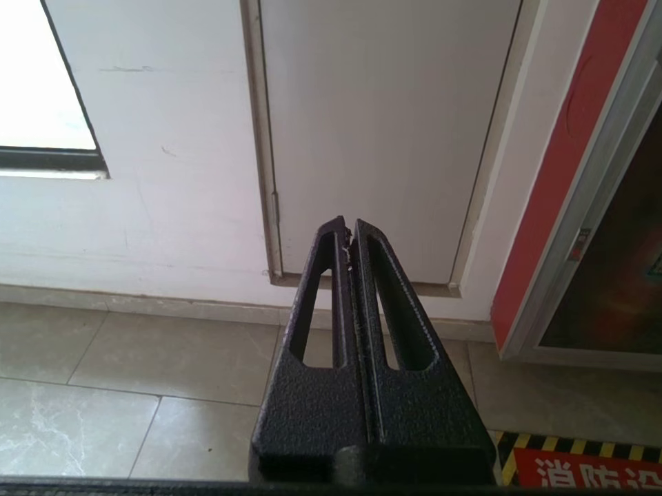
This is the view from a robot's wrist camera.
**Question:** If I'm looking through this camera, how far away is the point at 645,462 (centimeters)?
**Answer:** 115.3 centimetres

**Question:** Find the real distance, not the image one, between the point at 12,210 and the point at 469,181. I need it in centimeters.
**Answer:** 127.8 centimetres

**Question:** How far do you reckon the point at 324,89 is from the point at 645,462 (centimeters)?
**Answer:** 121.1 centimetres

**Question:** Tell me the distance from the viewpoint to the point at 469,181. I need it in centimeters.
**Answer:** 111.4 centimetres

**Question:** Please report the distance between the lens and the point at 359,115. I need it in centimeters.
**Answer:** 102.5 centimetres

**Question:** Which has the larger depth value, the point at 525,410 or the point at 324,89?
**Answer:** The point at 525,410

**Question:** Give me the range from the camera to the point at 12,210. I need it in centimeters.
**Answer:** 125.7 centimetres

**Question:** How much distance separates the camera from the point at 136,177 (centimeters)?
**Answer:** 114.2 centimetres

